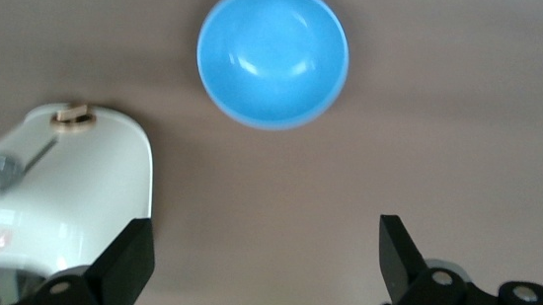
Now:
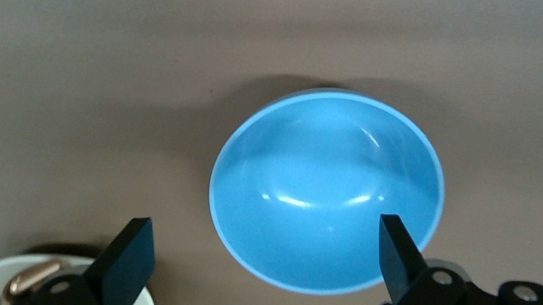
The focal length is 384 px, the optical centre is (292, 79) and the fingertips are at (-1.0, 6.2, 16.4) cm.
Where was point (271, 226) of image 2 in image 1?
[239, 86]
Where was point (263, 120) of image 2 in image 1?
[234, 3]
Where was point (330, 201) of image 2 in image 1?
[278, 70]
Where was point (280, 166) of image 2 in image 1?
[245, 40]
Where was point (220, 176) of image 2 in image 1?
[204, 43]
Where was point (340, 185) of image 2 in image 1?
[284, 57]
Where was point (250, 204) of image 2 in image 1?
[224, 65]
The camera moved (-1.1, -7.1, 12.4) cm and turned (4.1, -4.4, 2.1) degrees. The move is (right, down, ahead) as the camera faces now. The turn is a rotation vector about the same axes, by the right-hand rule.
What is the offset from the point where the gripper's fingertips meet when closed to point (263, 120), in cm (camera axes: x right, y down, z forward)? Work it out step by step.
In image 1: (234, 3)
Lens distortion: small
With the camera's turn undone = (234, 3) rotated by (-4.1, 4.4, -2.1) degrees = (262, 33)
Shift in y = 33 - 120 = -87 px
Pixels from centre = 33 - 79 = -46 px
Depth = (focal length * move down - pixels from centre * move ahead) / shift = (384 * (-7.1) - (-46) * 12.4) / (-87) = (-2726.4 - (-570.4)) / (-87) = -2156 / (-87) = 24.8 cm
Right of the camera = (x - centre x) * depth / focal length = (263 - 292) * 24.8 / 384 = -1.9 cm
Down from the camera = (y - centre y) * depth / focal length = (120 - 79) * 24.8 / 384 = 2.6 cm
From the fingertips = (right, down, depth) - fingertips = (-1.9, 2.6, 24.8) - (-1.0, 6.2, 16.4) = (-0.9, -3.6, 8.4) cm
Is that point where the fingertips would close? no
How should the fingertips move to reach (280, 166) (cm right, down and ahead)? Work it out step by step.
In image 1: (245, 40)
Lens distortion: small
With the camera's turn undone = (245, 40) rotated by (-4.1, 4.4, -2.1) degrees = (274, 69)
Shift in y = 69 - 166 = -97 px
Pixels from centre = 69 - 79 = -10 px
Depth = (focal length * move down - pixels from centre * move ahead) / shift = (384 * (-7.1) - (-10) * 12.4) / (-97) = (-2726.4 - (-124)) / (-97) = -2602.4 / (-97) = 26.8 cm
Right of the camera = (x - centre x) * depth / focal length = (280 - 292) * 26.8 / 384 = -0.8 cm
Down from the camera = (y - centre y) * depth / focal length = (166 - 79) * 26.8 / 384 = 6.1 cm
From the fingertips = (right, down, depth) - fingertips = (-0.8, 6.1, 26.8) - (-1.0, 6.2, 16.4) = (0.2, -0.1, 10.4) cm
Is that point where the fingertips would close? no
